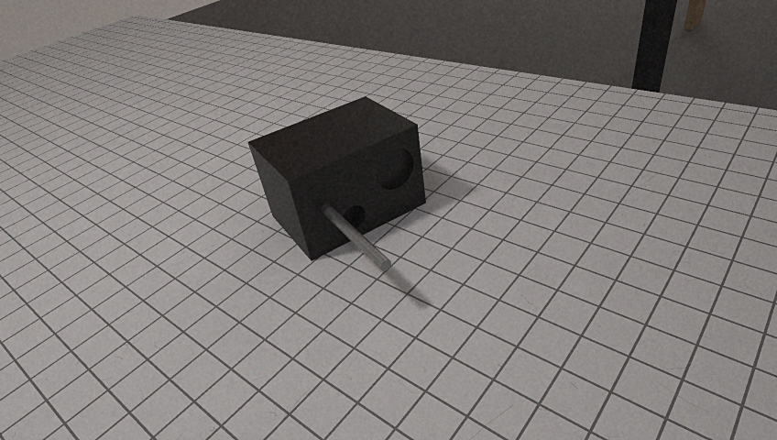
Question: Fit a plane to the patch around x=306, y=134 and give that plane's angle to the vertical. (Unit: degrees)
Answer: 90°

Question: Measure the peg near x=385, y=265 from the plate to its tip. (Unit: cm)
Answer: 6 cm

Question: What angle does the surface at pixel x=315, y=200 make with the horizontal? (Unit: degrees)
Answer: 90°

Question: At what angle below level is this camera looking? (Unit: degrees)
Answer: 37°

